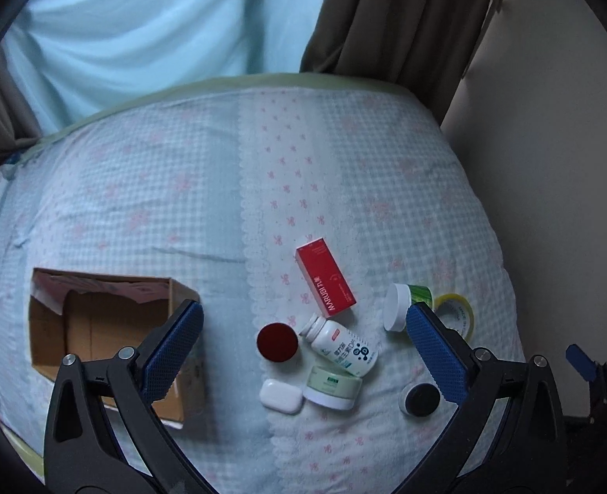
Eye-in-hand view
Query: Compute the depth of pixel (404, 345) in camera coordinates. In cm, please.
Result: Roughly 32.1 cm.
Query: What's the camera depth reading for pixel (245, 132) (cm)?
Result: Looks like 43.3 cm.
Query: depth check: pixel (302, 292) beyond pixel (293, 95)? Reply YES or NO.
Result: NO
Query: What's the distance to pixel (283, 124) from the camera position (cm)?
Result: The depth is 44.7 cm.
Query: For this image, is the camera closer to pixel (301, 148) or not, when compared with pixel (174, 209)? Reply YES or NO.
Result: NO
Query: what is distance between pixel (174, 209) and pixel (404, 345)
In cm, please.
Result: 42.8 cm
